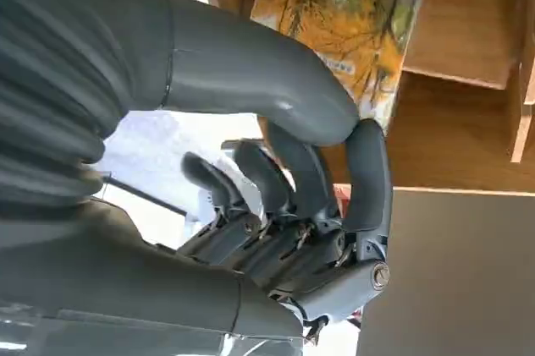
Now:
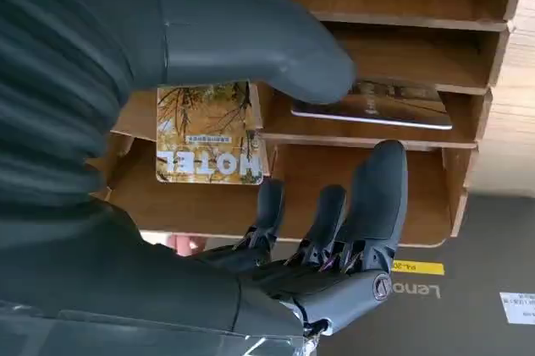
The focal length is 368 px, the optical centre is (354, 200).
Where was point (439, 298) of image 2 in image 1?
out of view
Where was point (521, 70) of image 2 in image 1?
out of view
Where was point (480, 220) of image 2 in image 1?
out of view
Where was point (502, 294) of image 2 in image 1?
out of view
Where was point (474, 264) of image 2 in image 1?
out of view
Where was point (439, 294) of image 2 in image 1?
out of view
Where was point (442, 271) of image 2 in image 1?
out of view
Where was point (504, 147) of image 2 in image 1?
out of view
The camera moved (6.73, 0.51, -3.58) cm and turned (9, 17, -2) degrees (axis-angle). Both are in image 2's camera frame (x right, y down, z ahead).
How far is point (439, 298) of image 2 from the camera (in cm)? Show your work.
Match in image 1: out of view, so can't triangulate
Depth by eye ≈ 31.9 cm
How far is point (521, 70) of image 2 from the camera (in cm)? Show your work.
Match in image 1: out of view, so can't triangulate
Depth by eye ≈ 27.8 cm
